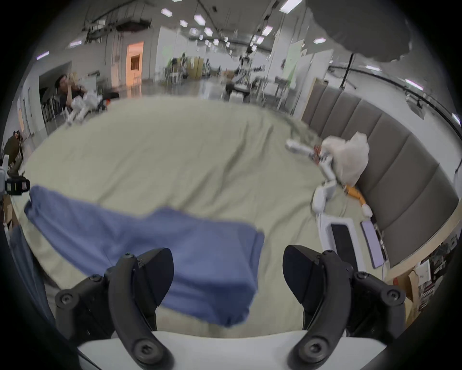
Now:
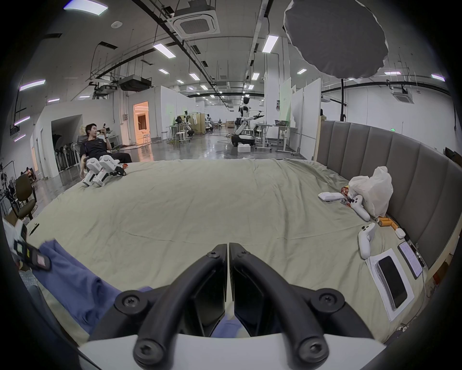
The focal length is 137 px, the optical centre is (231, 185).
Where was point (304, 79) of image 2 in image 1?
[319, 48]
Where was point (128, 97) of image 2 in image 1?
[122, 38]
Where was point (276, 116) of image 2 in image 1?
[278, 73]
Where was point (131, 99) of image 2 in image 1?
[125, 40]
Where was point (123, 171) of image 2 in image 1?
[104, 107]
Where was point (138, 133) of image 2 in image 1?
[129, 74]
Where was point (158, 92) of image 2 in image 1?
[157, 32]
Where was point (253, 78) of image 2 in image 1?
[264, 33]
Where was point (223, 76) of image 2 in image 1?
[233, 24]
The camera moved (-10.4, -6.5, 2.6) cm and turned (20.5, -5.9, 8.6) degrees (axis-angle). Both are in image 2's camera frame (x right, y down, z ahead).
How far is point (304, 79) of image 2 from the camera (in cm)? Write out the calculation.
Same point in image 1: (319, 48)
Lens distortion: too large to triangulate
Estimated depth: about 493.1 cm
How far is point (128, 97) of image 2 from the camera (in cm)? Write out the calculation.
Same point in image 1: (122, 38)
Lens distortion: too large to triangulate
Estimated depth: about 494.9 cm
